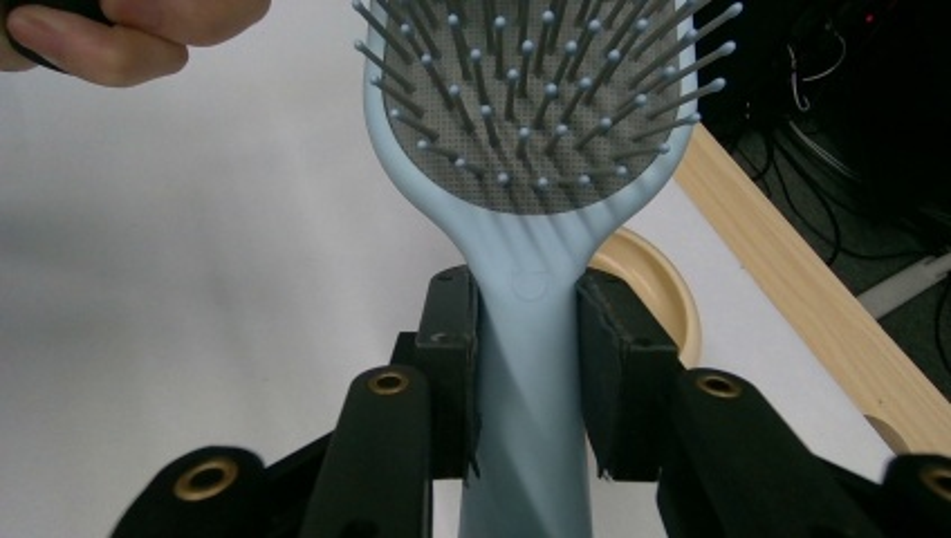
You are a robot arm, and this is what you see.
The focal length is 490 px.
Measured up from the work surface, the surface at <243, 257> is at 0.0 cm.
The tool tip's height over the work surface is 18.0 cm.
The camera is 27.9 cm above the work surface.
